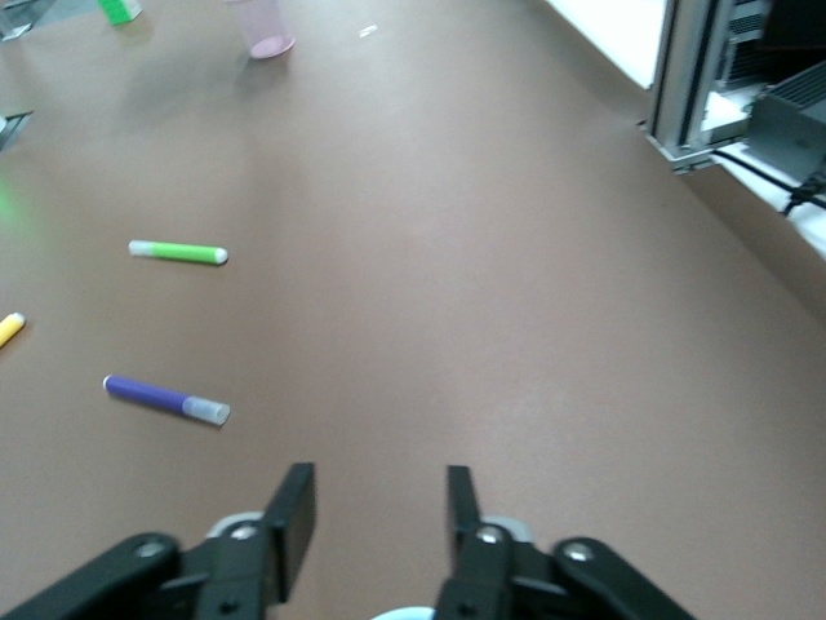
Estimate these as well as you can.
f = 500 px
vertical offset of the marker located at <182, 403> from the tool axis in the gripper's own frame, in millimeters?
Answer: Shift 42mm down.
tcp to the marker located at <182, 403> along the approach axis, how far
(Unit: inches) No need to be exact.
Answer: The marker located at <182, 403>: 9in.
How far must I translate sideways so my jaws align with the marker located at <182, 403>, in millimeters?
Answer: I'd say 176mm to the left.
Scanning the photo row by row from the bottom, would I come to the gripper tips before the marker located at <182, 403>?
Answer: Yes.
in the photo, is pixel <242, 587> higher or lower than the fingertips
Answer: Pixel <242, 587> is lower in the photo.
